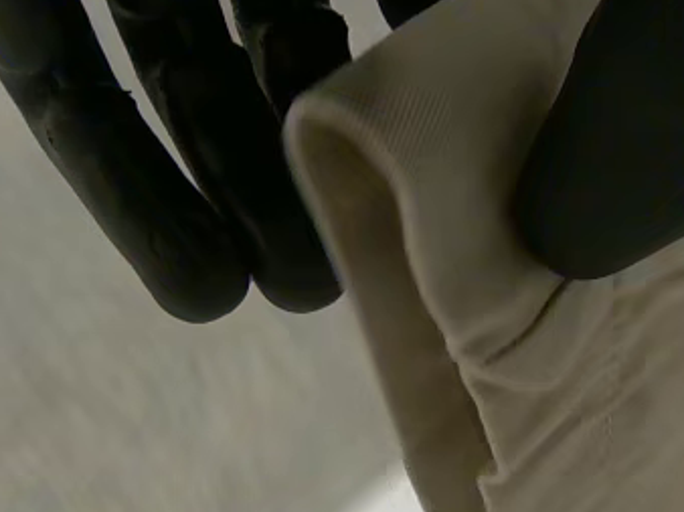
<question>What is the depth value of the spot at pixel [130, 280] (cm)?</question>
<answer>68.7 centimetres</answer>
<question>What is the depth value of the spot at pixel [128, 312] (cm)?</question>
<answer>68.7 centimetres</answer>
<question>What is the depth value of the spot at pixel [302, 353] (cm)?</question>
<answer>72.6 centimetres</answer>
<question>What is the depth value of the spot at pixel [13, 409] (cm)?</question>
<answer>66.1 centimetres</answer>
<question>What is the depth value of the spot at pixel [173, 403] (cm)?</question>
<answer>69.3 centimetres</answer>
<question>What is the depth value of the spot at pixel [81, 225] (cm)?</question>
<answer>68.1 centimetres</answer>
